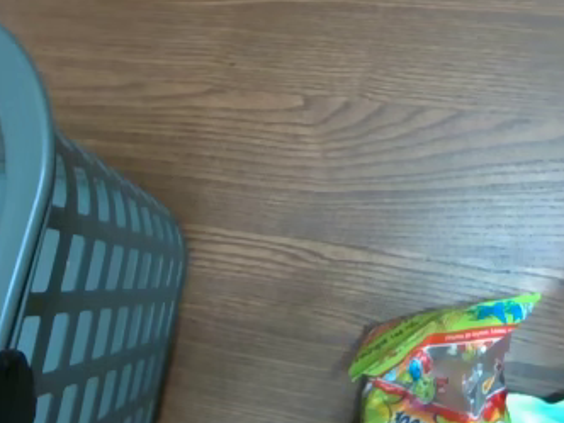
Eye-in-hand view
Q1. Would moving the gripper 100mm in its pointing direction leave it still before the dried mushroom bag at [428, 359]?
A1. yes

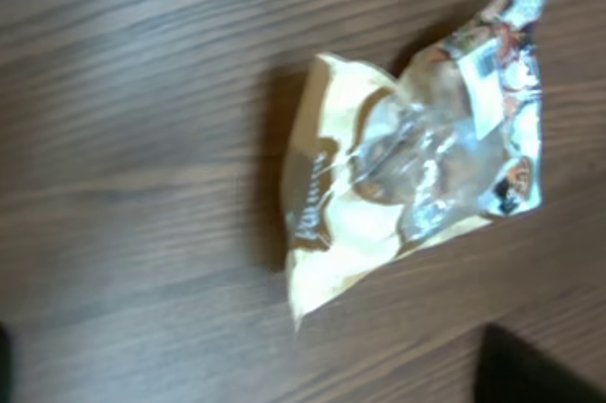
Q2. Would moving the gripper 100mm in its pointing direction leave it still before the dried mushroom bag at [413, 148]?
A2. yes

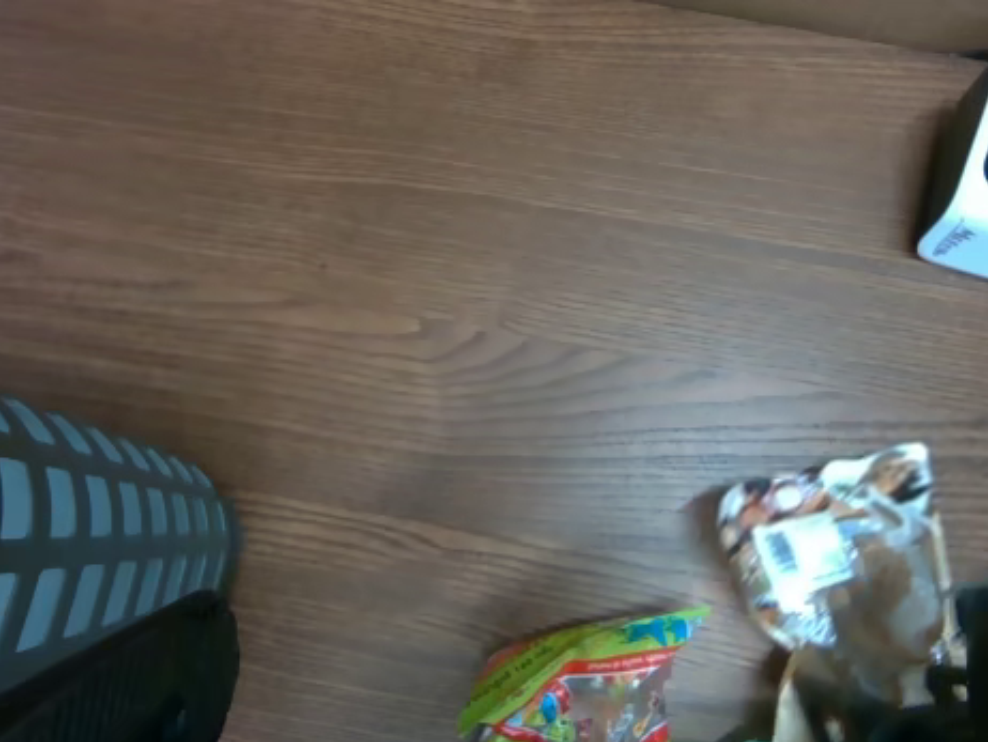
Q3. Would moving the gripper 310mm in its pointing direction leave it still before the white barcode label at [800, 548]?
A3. no

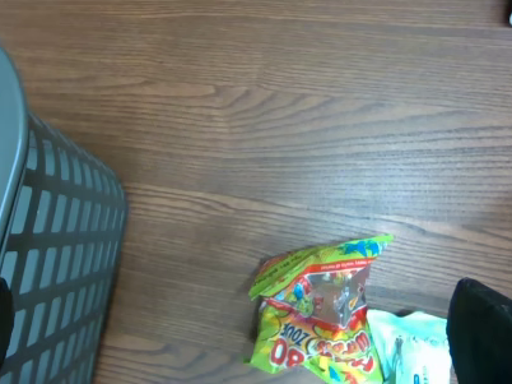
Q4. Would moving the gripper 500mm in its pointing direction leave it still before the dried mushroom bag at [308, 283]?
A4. no

